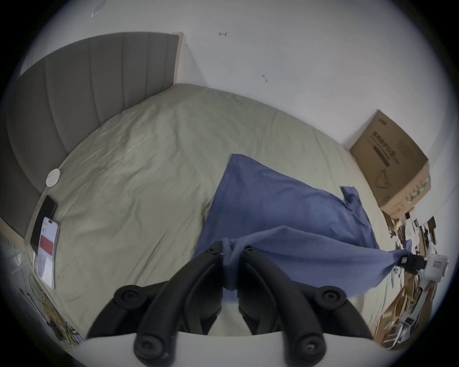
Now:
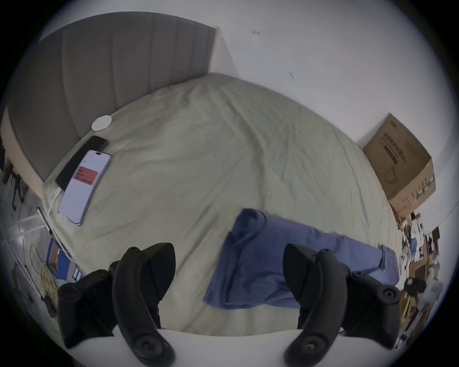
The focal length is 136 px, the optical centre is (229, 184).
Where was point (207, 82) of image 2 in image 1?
[163, 100]
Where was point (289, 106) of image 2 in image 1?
[260, 115]
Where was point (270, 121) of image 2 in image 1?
[226, 146]
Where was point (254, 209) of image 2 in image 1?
hidden
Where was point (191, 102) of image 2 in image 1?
[132, 138]
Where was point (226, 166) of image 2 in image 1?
[149, 238]
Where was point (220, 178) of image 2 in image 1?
[142, 255]
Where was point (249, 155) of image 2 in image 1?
[179, 217]
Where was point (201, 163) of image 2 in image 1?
[124, 236]
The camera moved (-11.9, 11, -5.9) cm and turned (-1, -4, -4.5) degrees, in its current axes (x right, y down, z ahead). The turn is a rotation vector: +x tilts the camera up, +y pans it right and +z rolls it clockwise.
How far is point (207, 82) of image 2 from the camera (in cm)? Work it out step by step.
Match in image 1: (163, 100)
Lens distortion: too large to triangulate
Estimated depth ~ 57.9 cm
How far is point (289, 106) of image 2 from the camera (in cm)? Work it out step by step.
Match in image 1: (260, 115)
Lens distortion: too large to triangulate
Estimated depth ~ 64.8 cm
